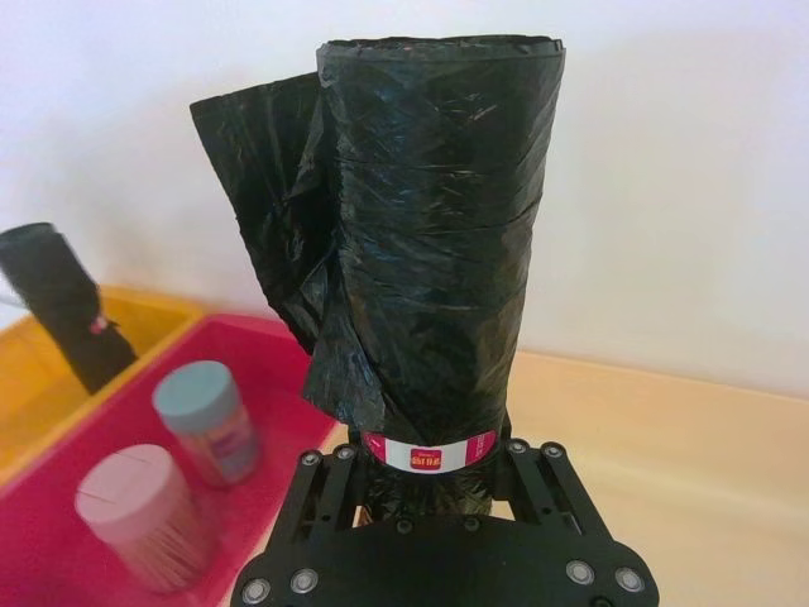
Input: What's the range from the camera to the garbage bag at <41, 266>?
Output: It's roughly 361 mm from the lens.
